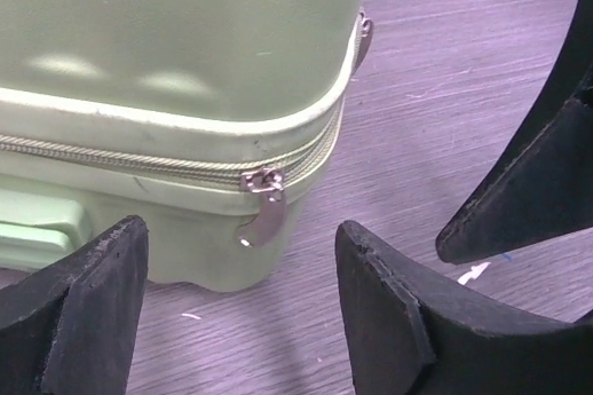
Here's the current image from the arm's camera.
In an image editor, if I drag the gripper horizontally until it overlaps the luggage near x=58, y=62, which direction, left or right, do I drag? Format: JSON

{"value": "left"}

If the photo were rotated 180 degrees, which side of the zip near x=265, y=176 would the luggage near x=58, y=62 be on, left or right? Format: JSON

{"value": "right"}

